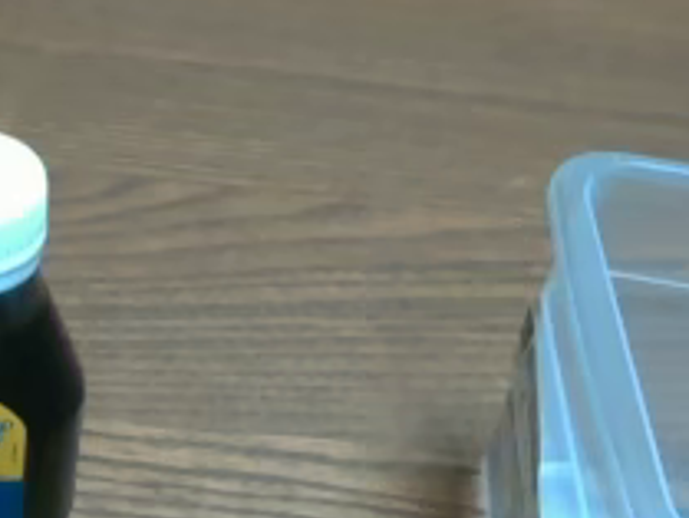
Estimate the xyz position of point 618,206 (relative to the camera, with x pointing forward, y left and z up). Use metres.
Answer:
(0.259, -0.061, 0.012)

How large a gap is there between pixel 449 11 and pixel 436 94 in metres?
0.09

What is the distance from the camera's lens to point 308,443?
31.6 cm

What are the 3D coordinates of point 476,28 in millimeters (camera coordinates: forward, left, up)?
(544, -62, 114)

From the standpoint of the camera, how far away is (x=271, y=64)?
478 millimetres

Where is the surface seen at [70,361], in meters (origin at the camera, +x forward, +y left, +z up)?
(0.232, 0.061, -0.023)

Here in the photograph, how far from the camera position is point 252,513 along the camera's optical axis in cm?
29.1

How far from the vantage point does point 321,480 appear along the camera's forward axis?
306 millimetres

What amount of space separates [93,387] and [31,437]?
85 millimetres

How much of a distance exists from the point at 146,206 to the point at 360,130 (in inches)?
4.25

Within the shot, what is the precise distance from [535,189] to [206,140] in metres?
0.13

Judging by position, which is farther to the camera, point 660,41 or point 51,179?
point 660,41

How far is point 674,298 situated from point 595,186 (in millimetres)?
43

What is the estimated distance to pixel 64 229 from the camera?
1.189 ft

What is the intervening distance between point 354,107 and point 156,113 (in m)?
0.09

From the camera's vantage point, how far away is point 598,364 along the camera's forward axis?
0.679 ft

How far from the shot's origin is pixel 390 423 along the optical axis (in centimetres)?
33.0

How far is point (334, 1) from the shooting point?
1.761ft

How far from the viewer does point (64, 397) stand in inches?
9.01
